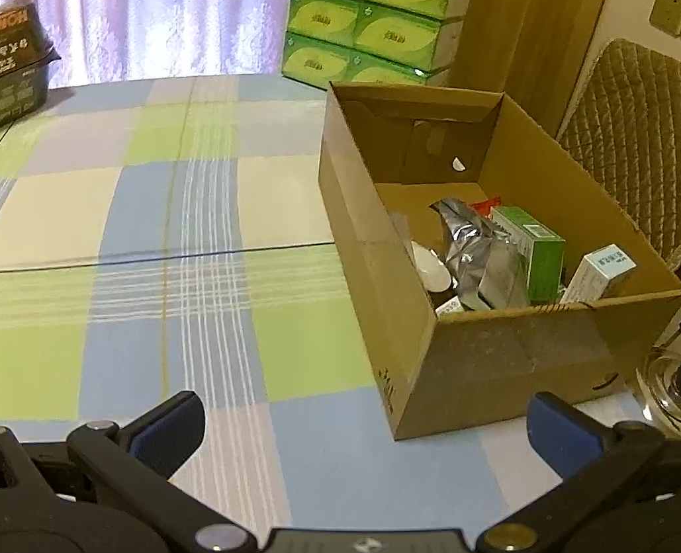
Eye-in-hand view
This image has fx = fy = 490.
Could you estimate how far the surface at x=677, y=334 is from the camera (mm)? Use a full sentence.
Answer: The surface at x=677, y=334 appears at a camera distance of 623 mm.
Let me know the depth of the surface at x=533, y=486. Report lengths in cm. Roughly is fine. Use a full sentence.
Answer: Along the camera's viewing axis, the surface at x=533, y=486 is 32 cm out.
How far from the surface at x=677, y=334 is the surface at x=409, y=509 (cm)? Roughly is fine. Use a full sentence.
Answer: The distance separating the surface at x=409, y=509 and the surface at x=677, y=334 is roughly 57 cm.
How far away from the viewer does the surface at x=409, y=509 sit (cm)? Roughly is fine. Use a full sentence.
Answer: In camera coordinates, the surface at x=409, y=509 has a depth of 31 cm.
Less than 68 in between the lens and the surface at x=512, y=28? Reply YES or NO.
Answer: YES
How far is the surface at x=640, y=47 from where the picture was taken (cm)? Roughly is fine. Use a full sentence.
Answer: The estimated depth of the surface at x=640, y=47 from the camera is 74 cm.
